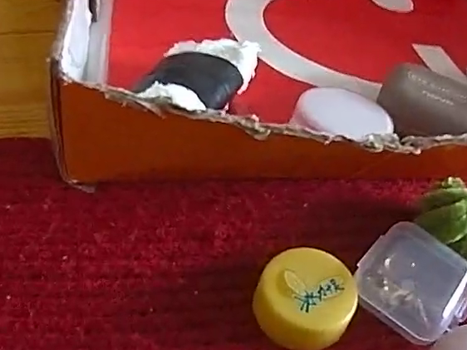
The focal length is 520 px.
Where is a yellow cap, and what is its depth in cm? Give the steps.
Pixel: (307, 288)
Edges: (282, 345), (328, 254)
Span in pixels = sqrt((328 - 282)^2 + (345 - 254)^2) = 102 px
True span: about 3.0 cm
Distance = focal length * true span / span in pixels = 520 * 3.0 / 102 = 15.3 cm
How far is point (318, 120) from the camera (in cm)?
18.6
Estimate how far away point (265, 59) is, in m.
0.236
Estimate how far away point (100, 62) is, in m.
0.213
